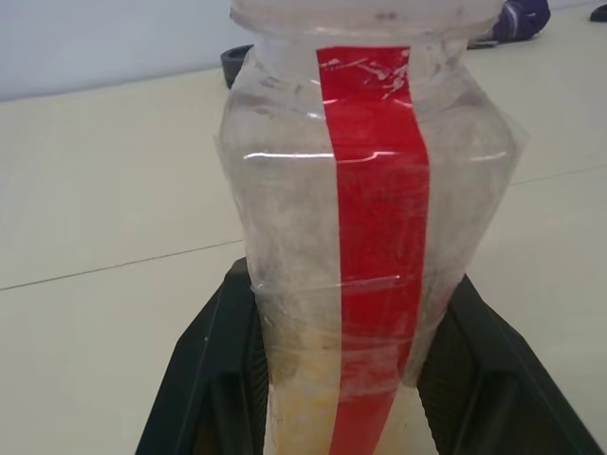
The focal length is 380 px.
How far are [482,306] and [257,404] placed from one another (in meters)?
0.043

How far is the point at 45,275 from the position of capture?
0.763 ft

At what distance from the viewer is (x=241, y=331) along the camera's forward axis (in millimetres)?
62

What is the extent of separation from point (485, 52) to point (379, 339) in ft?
1.680

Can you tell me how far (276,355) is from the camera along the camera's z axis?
70mm

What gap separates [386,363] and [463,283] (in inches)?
0.83

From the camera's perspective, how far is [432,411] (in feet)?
0.227

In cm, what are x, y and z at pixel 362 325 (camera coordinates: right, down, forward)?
(1.0, 1.6, 6.2)

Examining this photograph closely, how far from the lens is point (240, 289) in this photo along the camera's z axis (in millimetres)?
70

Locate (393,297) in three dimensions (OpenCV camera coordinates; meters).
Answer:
(0.014, 0.011, 0.060)

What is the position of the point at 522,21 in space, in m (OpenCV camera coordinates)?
(0.273, -0.261, 0.464)

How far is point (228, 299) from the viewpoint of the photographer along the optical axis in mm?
68

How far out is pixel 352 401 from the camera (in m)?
0.070

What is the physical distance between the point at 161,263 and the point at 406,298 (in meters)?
0.198

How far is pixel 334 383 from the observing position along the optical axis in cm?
6.8

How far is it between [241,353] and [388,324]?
2.4 cm

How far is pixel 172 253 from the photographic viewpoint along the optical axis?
0.769ft
